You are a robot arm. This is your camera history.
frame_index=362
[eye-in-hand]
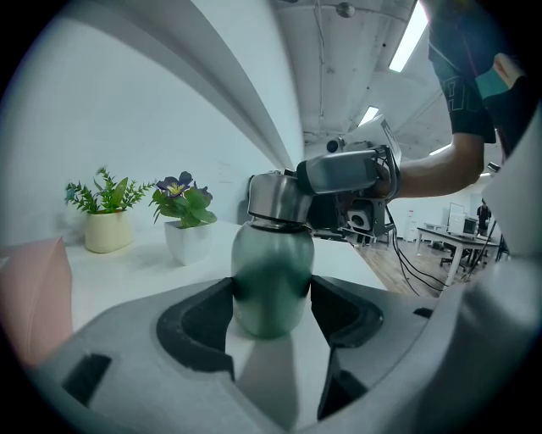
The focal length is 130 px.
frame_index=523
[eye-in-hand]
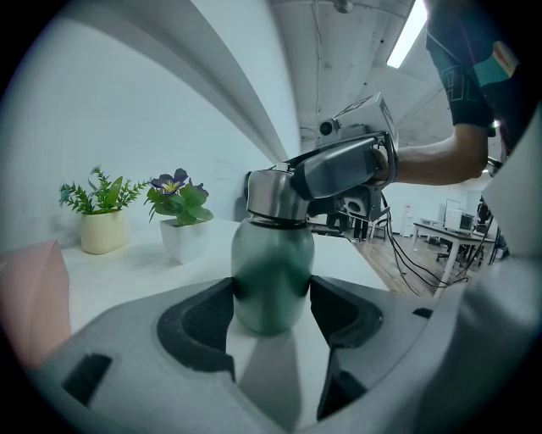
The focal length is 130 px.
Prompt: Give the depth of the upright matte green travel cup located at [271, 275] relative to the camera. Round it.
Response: 7 cm

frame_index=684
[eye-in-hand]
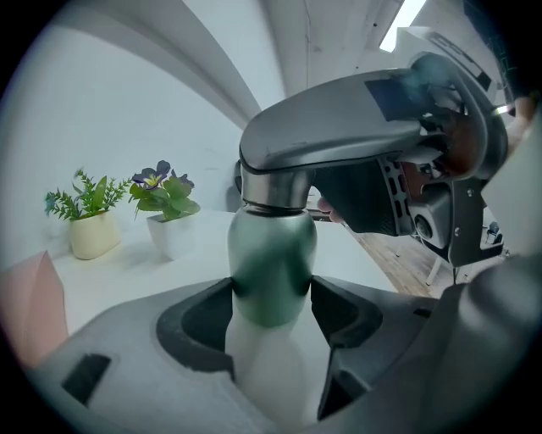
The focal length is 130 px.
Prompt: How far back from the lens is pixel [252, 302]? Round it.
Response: 8 cm

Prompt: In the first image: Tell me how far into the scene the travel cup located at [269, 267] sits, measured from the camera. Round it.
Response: 7 cm

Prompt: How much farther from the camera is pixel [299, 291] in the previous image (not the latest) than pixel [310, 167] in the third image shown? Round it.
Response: 3 cm

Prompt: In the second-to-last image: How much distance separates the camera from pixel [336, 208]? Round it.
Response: 17 cm

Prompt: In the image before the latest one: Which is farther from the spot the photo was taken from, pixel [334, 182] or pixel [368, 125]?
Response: pixel [368, 125]

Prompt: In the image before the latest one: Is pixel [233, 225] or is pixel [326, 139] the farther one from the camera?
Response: pixel [233, 225]

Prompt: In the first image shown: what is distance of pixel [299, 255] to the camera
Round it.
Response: 8 cm

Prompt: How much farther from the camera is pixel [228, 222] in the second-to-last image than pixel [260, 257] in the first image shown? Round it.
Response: 44 cm

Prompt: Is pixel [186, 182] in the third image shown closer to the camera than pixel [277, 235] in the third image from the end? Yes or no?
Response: no

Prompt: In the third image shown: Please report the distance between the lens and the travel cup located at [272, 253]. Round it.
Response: 6 cm

